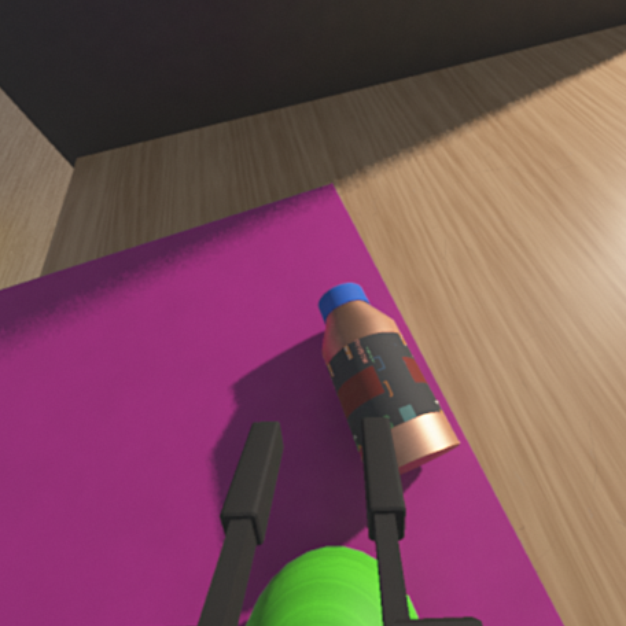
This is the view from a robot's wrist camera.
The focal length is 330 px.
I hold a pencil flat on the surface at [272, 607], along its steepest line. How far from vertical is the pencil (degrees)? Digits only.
38
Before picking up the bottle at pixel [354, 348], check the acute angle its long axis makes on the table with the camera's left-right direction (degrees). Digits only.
72
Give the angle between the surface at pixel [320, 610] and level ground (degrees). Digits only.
37
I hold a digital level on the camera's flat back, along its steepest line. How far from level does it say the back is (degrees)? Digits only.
34
